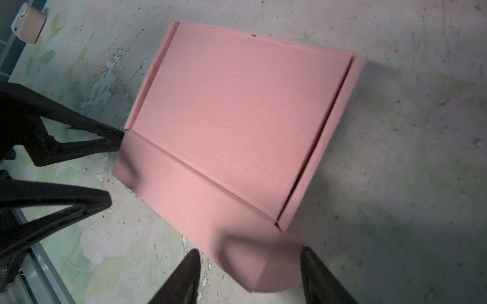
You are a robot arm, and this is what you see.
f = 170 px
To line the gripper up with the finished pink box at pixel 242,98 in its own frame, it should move 0.002 metres to the left and 0.069 metres up.
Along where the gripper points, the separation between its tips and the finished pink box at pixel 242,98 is 0.059 metres.
